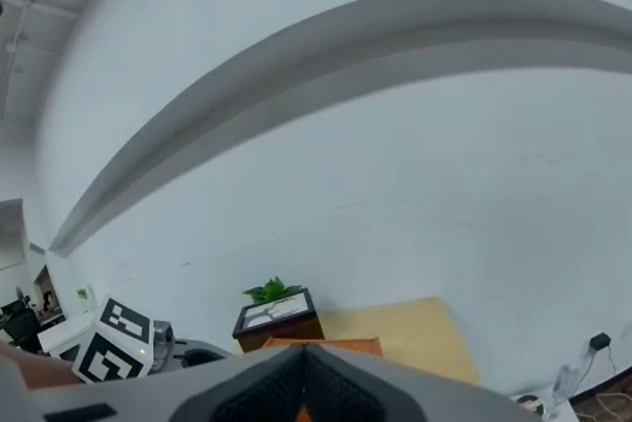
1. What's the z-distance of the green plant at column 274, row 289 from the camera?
Approximately 68.5 centimetres.
